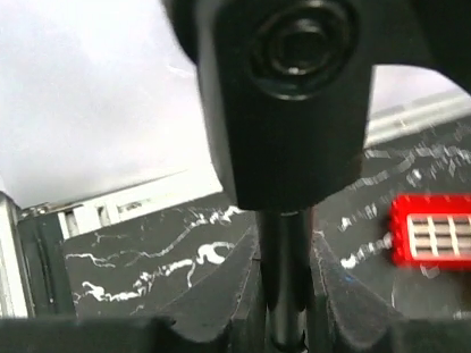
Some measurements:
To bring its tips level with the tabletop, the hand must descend 0.267 metres.
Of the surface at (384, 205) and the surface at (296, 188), the surface at (384, 205) is lower.
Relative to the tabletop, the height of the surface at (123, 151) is 0.029 metres.
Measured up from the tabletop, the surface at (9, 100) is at 0.126 metres.
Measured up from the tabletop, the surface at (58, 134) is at 0.076 metres.
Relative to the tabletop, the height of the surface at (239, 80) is 0.361 metres.
